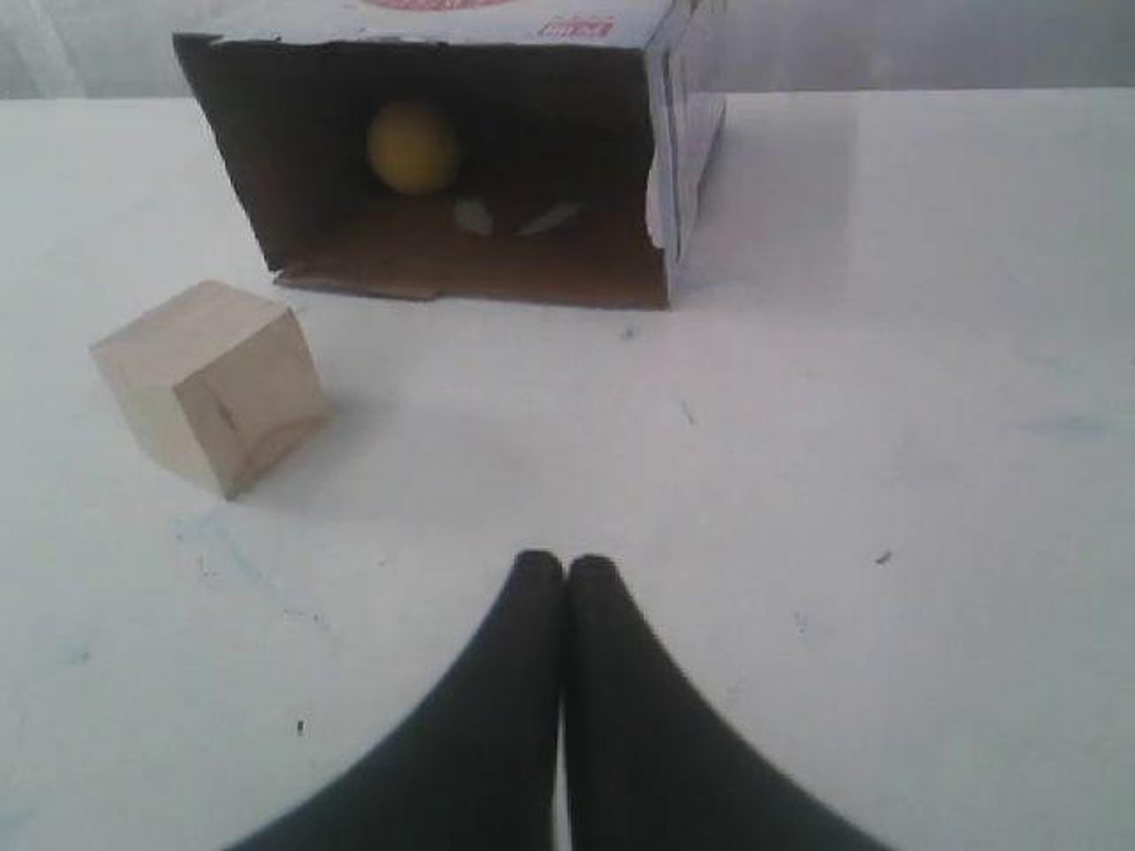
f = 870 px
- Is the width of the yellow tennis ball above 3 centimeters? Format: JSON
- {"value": true}
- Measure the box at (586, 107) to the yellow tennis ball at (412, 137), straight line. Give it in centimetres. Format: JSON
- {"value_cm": 12.6}
